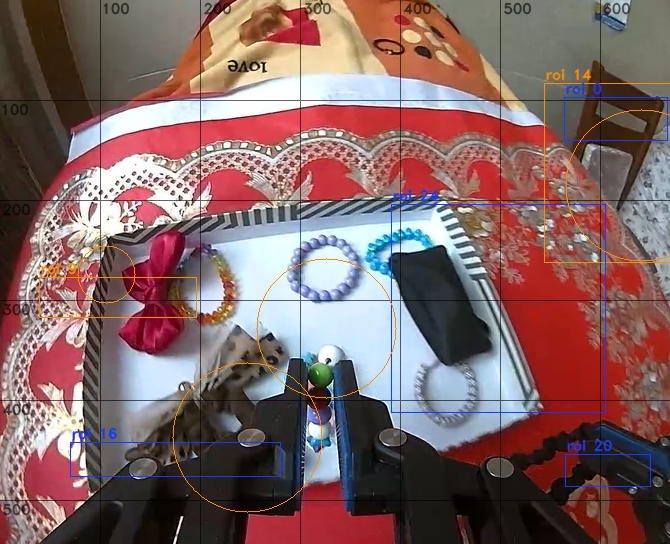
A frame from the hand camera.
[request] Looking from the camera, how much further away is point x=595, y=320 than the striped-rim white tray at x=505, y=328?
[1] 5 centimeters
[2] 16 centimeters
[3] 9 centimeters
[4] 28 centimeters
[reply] [1]
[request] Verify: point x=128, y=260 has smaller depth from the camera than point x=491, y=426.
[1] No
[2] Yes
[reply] [1]
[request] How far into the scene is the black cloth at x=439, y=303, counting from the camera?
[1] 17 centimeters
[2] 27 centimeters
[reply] [2]
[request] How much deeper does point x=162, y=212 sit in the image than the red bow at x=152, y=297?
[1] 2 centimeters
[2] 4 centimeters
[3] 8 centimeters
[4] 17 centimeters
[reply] [3]
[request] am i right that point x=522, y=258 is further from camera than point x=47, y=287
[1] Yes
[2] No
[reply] [1]
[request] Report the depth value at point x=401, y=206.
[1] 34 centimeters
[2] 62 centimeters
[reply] [1]
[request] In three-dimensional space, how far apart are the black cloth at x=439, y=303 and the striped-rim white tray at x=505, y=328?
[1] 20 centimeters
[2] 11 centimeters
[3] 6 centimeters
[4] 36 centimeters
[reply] [3]
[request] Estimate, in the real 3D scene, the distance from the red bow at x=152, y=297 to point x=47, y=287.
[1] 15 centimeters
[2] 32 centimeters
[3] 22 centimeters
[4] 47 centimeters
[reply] [1]
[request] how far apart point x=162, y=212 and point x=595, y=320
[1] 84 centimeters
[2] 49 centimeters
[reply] [2]
